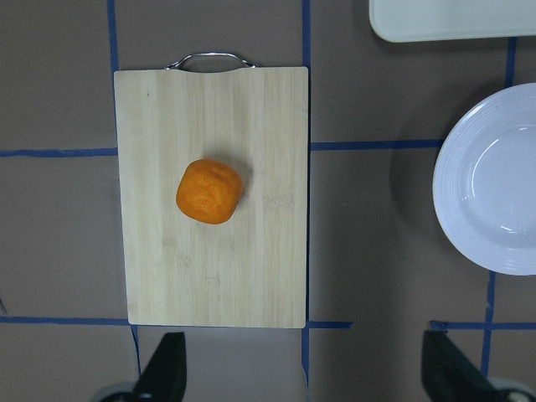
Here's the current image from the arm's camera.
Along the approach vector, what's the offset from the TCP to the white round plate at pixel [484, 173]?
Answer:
Roughly 333 millimeters ahead of the tips.
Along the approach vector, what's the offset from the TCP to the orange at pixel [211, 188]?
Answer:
Roughly 258 millimeters ahead of the tips.
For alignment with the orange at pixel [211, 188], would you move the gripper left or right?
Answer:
Hmm, left.
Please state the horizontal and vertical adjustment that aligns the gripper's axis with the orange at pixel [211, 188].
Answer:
The gripper should go 77 millimeters left and 44 millimeters up.
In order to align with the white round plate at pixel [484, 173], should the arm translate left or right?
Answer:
Looks like right.
